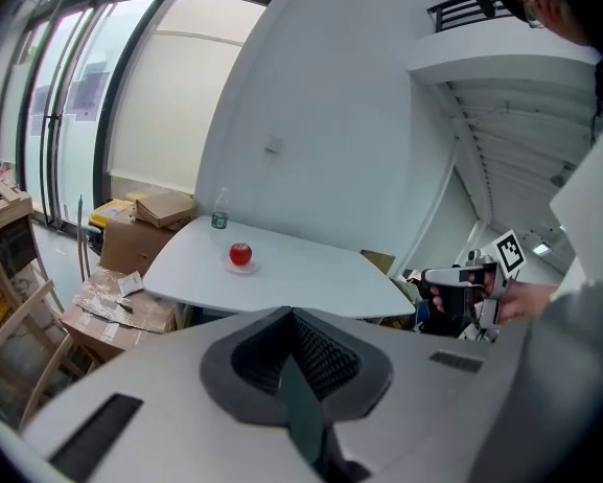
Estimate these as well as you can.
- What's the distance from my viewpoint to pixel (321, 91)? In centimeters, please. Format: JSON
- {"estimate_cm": 70.4}
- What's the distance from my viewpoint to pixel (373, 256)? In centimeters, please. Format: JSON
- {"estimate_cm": 154.1}
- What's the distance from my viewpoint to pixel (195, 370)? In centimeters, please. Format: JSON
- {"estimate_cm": 3.6}
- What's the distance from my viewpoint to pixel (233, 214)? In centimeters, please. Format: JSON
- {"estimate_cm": 87.7}
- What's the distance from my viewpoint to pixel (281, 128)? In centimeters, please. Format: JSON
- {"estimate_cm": 74.7}
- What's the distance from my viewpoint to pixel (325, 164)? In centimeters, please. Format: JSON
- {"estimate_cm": 93.5}
